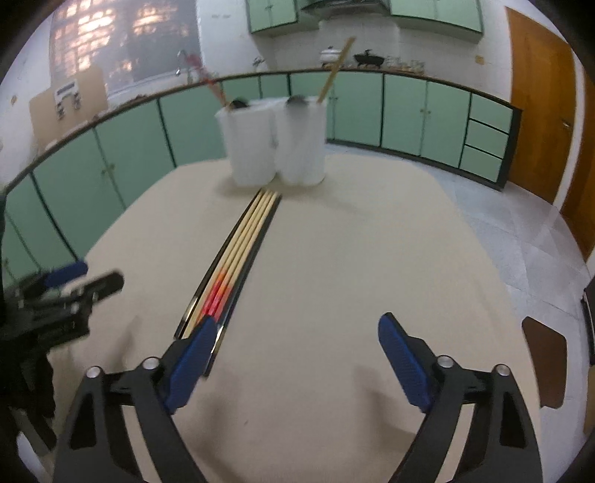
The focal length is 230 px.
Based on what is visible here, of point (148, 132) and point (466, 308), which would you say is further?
point (148, 132)

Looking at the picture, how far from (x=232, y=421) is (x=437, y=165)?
6.912 feet

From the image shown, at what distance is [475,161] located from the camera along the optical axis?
133.8 cm

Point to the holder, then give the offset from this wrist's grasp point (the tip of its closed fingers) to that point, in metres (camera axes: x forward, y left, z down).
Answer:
(270, 146), offset (0.162, 0.038, -0.185)

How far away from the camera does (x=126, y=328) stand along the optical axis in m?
0.163

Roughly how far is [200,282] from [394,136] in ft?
6.631

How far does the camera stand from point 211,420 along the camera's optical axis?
0.364 ft

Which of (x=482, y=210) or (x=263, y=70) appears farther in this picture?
(x=263, y=70)

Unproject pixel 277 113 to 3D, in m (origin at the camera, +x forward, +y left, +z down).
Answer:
(0.245, 0.025, -0.173)

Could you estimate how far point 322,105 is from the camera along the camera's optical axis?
23.6 centimetres

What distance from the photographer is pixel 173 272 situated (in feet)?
0.701

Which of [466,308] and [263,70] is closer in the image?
[466,308]

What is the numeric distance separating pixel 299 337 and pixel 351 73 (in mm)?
2111

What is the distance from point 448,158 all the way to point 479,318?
192.9cm

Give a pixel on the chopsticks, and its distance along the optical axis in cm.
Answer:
[242, 260], 21.4 cm

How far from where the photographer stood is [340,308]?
17.1 cm

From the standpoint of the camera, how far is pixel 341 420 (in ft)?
0.360

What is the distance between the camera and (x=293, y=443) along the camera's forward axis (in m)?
0.100

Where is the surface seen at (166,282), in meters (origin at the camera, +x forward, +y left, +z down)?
(0.202, 0.133, 0.030)
